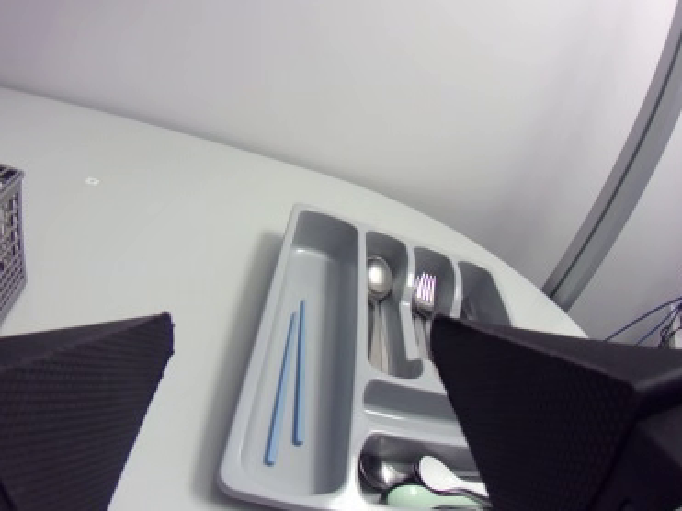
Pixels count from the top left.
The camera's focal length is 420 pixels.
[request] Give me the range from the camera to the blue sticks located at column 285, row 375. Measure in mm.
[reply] 355mm
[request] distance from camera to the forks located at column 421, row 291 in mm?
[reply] 526mm
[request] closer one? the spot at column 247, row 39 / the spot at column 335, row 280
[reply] the spot at column 335, row 280
